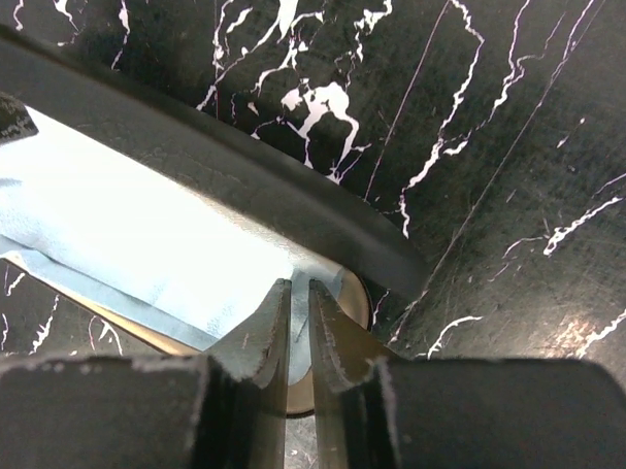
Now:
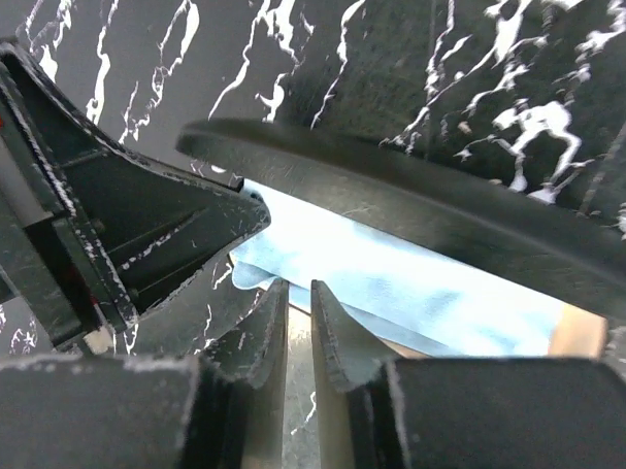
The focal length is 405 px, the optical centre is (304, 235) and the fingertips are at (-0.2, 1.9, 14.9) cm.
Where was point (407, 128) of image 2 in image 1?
[197, 109]
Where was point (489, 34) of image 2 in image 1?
[270, 6]
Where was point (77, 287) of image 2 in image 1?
out of view
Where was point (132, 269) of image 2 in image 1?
out of view
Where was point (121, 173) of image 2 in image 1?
out of view
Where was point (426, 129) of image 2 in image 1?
[215, 110]
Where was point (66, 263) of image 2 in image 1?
out of view
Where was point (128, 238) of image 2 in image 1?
out of view
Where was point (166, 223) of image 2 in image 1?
out of view
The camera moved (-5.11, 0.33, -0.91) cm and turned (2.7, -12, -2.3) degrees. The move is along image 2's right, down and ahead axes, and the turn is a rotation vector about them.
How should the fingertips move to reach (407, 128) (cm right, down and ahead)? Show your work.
Match in image 1: (197, 109)
Lens distortion: small
Without the rotation = (197, 109) rotated by (-2.7, 12, 2.3) degrees = (289, 131)
Shift in x = 289 - 407 = -118 px
Pixels from centre = 289 - 304 = -15 px
Depth = (focal length * move right - pixels from centre * move ahead) / shift = (405 * (-5.11) - (-15) * (-0.91)) / (-118) = (-2069.55 - 13.65) / (-118) = -2083.2 / (-118) = 17.7 cm
Right of the camera = (x - centre x) * depth / focal length = (407 - 304) * 17.7 / 405 = 4.5 cm
Down from the camera = (y - centre y) * depth / focal length = (128 - 235) * 17.7 / 405 = -4.7 cm
Offset = (right, down, depth) - fingertips = (4.5, -4.7, 17.7) - (-0.2, 1.9, 14.9) = (4.7, -6.6, 2.8) cm
Between the fingers? no
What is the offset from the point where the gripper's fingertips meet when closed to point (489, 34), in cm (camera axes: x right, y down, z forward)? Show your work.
Match in image 1: (270, 6)
Lens distortion: small
Without the rotation = (270, 6) rotated by (-2.7, 12, 2.3) degrees = (364, 30)
Shift in x = 364 - 489 = -125 px
Pixels from centre = 364 - 304 = 60 px
Depth = (focal length * move right - pixels from centre * move ahead) / shift = (405 * (-5.11) - 60 * (-0.91)) / (-125) = (-2069.55 - (-54.6)) / (-125) = -2014.95 / (-125) = 16.1 cm
Right of the camera = (x - centre x) * depth / focal length = (489 - 304) * 16.1 / 405 = 7.4 cm
Down from the camera = (y - centre y) * depth / focal length = (34 - 235) * 16.1 / 405 = -8.0 cm
Offset = (right, down, depth) - fingertips = (7.4, -8.0, 16.1) - (-0.2, 1.9, 14.9) = (7.6, -9.9, 1.2) cm
Between the fingers? no
